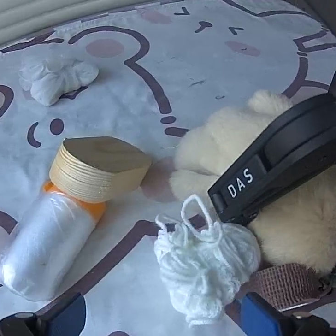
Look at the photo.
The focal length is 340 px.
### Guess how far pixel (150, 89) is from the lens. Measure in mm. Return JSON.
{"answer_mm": 362}

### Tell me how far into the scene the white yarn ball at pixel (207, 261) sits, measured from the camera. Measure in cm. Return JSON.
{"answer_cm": 18.6}

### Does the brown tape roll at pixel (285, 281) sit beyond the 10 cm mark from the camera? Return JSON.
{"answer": true}

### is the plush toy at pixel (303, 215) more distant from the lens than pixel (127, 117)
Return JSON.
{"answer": false}

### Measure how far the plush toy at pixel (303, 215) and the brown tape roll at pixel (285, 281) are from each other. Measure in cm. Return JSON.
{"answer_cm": 4.0}

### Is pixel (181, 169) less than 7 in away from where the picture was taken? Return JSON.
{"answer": false}

